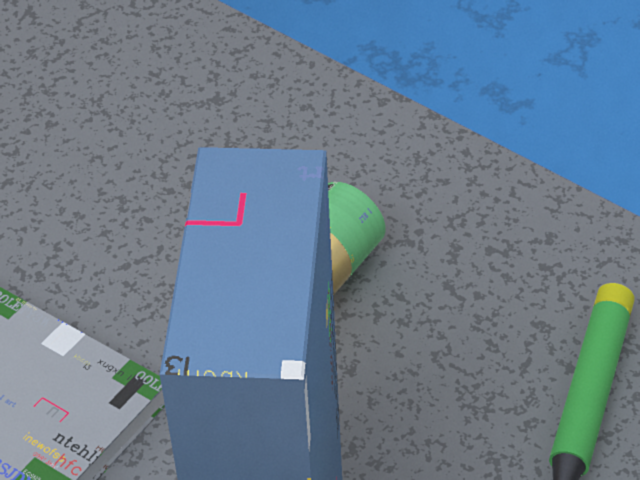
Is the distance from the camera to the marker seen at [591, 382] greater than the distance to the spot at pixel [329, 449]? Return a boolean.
true

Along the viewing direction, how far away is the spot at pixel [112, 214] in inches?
29.4

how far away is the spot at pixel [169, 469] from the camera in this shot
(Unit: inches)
25.8

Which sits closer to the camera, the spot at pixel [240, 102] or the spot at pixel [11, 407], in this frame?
spot at pixel [11, 407]

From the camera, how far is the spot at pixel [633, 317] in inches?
27.4

